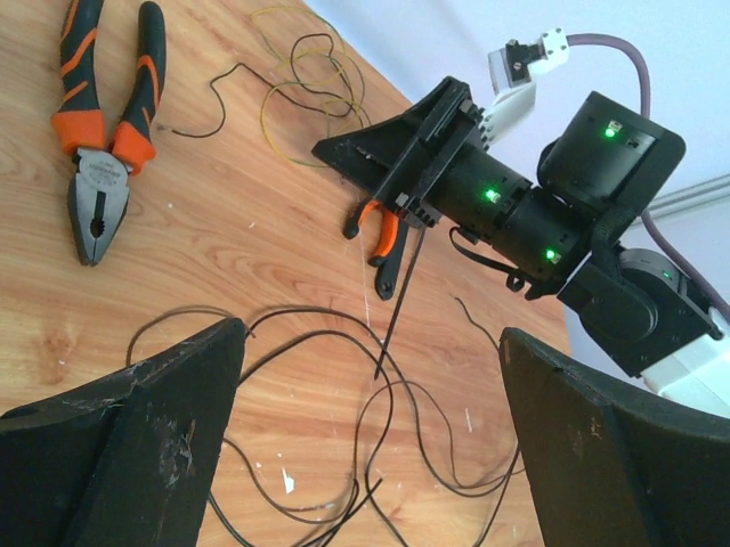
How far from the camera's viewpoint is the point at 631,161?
277mm

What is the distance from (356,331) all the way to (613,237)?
0.719ft

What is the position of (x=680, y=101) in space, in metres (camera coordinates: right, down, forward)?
(0.442, -0.252, 0.631)

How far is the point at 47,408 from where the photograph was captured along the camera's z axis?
0.07 meters

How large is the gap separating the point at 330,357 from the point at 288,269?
0.08 metres

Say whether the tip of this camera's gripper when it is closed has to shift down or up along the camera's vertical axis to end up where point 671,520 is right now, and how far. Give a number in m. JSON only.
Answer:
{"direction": "down", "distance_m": 0.017}

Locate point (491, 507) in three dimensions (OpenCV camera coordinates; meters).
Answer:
(0.130, 0.252, 0.484)

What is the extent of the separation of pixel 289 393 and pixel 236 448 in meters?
0.06

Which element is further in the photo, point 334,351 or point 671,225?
point 671,225

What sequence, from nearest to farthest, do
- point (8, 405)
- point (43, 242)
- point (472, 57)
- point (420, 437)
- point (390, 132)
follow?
point (8, 405)
point (43, 242)
point (390, 132)
point (420, 437)
point (472, 57)

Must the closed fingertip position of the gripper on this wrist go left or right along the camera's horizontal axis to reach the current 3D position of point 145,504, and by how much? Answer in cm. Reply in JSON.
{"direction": "left", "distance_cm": 4.4}

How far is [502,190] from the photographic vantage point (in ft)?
1.03

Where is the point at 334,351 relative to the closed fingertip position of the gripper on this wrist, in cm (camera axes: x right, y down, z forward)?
(-3.1, 4.4, 22.7)

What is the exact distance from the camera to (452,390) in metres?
0.49

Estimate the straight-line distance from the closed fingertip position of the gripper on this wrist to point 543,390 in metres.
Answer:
0.06

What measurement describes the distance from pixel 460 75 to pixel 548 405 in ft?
1.90

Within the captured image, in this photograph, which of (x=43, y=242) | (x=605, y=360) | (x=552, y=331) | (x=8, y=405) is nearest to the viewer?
(x=8, y=405)

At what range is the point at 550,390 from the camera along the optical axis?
10.5 centimetres

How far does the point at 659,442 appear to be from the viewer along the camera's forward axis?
0.07m

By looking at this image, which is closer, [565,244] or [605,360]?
[565,244]

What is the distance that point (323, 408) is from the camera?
0.35 meters

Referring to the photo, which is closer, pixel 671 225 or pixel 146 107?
pixel 146 107

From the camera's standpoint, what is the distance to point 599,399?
8.5 cm

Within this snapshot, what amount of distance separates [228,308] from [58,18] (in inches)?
8.32

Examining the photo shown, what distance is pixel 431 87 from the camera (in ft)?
2.01

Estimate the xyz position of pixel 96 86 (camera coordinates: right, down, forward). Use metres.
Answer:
(-0.177, -0.123, 0.282)

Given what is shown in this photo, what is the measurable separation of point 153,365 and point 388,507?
1.072 feet
